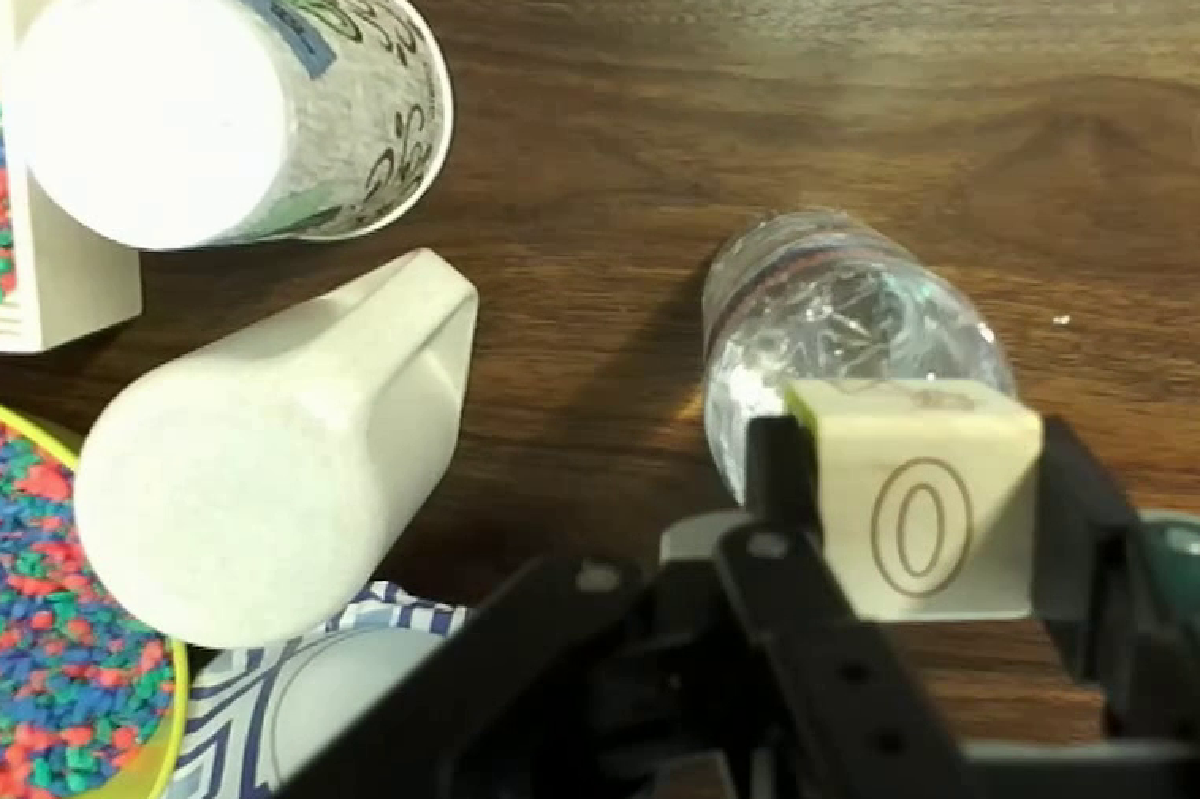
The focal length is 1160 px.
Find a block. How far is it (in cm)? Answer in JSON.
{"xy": [930, 522], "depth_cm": 16.0}
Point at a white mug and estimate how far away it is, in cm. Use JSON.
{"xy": [227, 494], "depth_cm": 29.1}
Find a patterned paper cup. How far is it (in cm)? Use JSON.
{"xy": [349, 111], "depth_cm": 29.6}
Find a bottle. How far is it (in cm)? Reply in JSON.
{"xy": [846, 317], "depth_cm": 22.5}
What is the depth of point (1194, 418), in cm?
39.5
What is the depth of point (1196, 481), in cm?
40.0
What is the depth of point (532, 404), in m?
0.396
